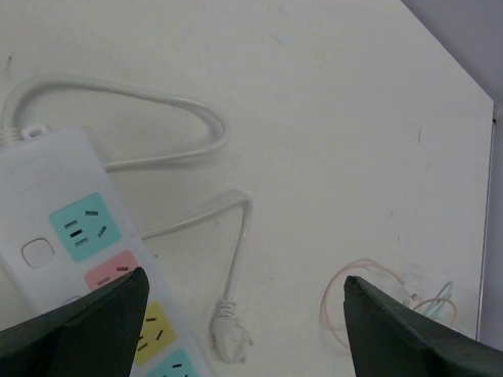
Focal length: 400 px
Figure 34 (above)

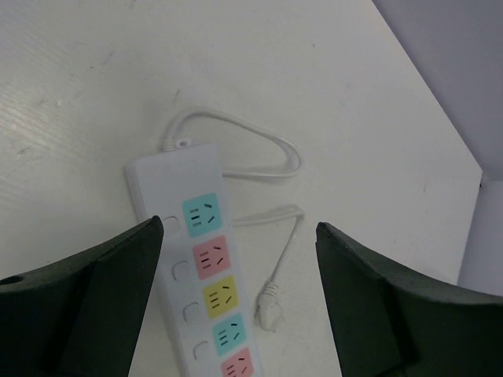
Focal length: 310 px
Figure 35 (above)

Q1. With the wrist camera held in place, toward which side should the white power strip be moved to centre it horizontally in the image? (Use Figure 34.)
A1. Right

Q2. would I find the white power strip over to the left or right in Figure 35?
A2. Left

